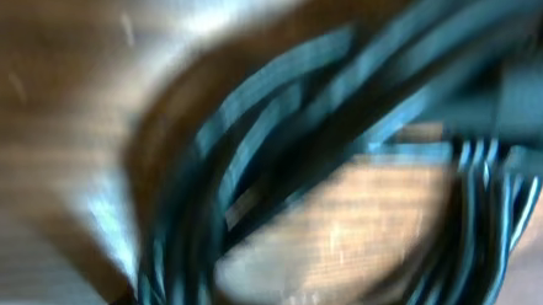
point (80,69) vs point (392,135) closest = point (80,69)
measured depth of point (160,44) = 6.7 cm
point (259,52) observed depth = 7.5 cm
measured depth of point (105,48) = 6.4 cm
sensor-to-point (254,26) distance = 7.2 cm
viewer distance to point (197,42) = 6.9 cm
